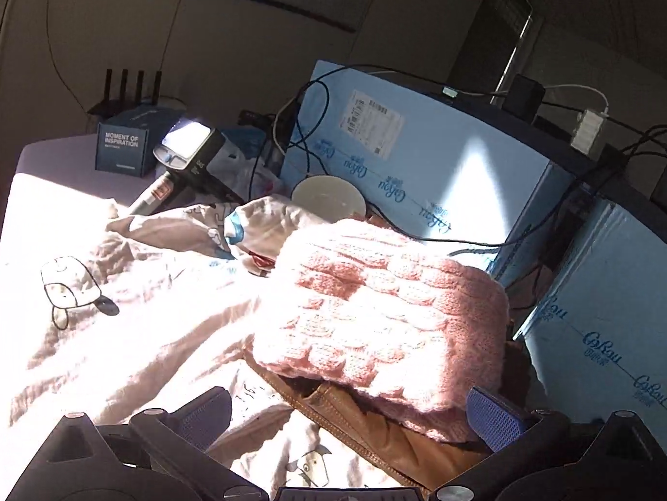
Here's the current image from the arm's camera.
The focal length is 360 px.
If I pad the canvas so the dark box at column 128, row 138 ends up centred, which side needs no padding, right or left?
Right

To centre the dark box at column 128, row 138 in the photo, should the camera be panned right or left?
Left

